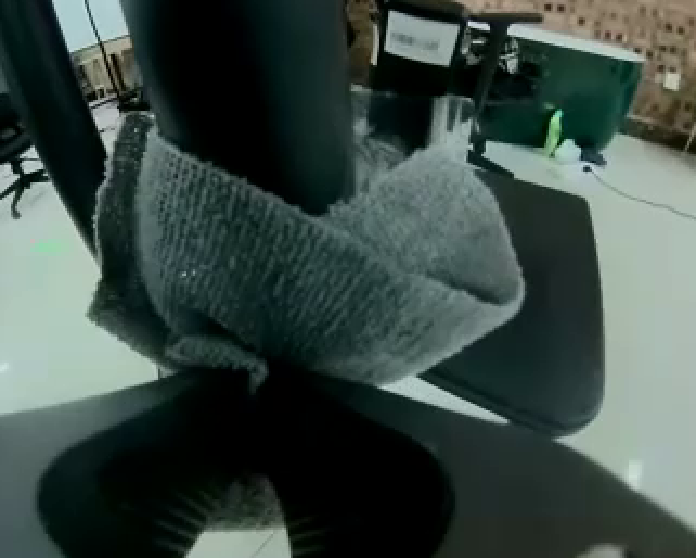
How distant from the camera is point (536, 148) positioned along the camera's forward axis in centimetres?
162.9

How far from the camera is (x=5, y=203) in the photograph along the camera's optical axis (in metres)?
1.472

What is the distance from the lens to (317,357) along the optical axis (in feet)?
0.362

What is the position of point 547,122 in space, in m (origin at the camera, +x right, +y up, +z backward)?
(1.068, 0.732, -1.521)

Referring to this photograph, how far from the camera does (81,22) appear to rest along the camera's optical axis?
1.296 metres

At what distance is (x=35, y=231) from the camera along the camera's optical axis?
1.272 meters

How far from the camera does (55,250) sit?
46.35 inches

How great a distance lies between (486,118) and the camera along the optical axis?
161.1 cm

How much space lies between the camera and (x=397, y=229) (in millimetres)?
111

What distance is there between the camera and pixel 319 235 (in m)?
0.097
